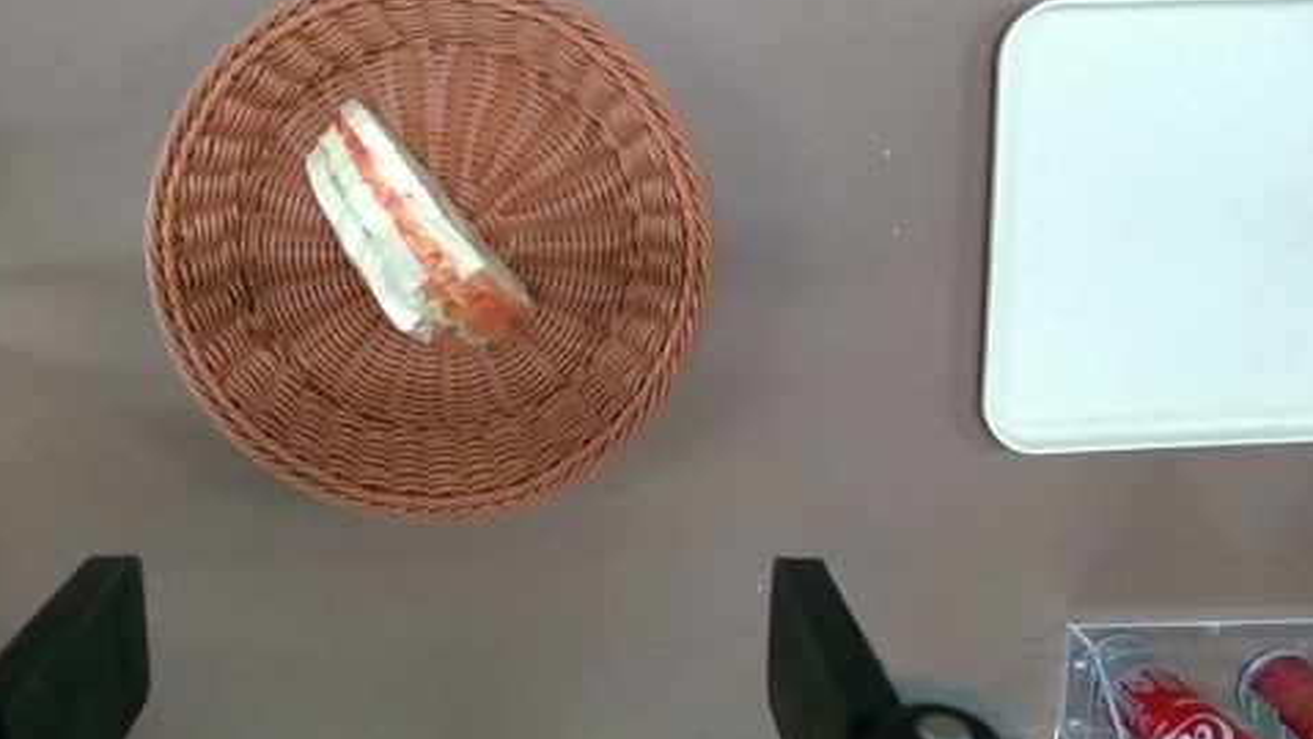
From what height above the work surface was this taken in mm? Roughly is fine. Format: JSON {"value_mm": 597}
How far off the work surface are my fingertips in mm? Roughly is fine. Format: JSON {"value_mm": 445}
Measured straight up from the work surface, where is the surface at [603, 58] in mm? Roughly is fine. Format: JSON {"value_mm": 53}
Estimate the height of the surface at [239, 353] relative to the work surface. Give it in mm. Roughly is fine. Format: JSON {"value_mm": 30}
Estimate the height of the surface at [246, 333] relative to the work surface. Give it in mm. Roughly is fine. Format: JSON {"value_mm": 21}
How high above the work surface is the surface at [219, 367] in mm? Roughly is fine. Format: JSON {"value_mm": 44}
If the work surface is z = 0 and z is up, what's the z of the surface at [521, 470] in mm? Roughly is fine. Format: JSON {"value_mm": 46}
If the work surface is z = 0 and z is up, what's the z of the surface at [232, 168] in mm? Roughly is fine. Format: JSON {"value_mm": 23}
